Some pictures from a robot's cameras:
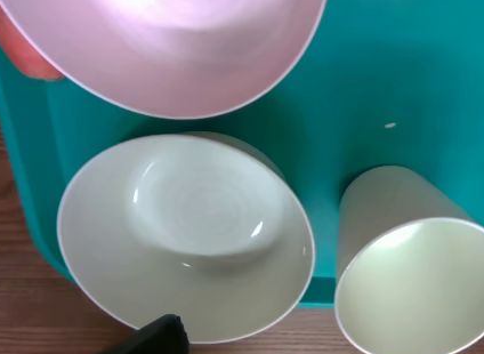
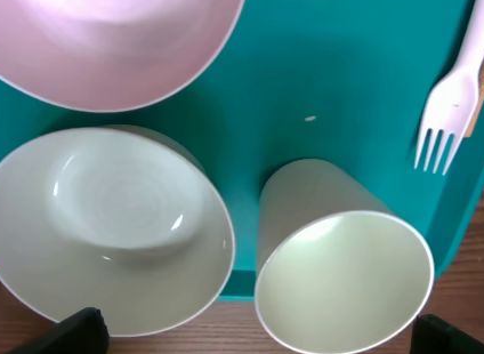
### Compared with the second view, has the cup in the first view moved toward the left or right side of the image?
right

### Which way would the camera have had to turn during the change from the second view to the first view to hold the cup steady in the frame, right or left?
right

